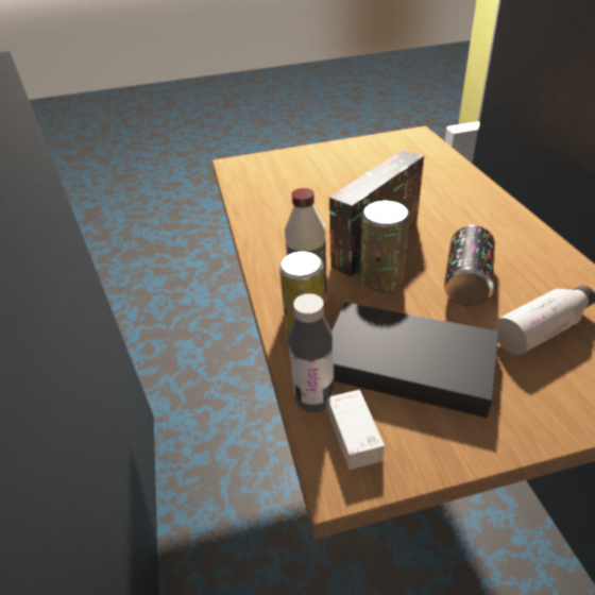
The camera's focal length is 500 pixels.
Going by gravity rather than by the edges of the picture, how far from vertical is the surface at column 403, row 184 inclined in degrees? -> 0°
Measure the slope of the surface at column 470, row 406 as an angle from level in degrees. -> 90°
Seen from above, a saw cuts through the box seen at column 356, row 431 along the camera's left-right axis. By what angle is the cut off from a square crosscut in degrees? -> 11°
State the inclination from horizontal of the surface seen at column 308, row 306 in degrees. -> 0°
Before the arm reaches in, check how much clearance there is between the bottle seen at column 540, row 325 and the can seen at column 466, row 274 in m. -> 0.04 m
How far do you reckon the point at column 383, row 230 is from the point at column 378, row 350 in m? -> 0.17 m
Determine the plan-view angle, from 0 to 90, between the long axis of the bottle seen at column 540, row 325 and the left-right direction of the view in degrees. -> 30°
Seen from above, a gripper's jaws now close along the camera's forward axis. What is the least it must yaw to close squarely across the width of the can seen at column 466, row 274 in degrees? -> 72°
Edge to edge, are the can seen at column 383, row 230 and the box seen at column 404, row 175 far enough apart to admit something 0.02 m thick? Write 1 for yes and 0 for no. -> 0
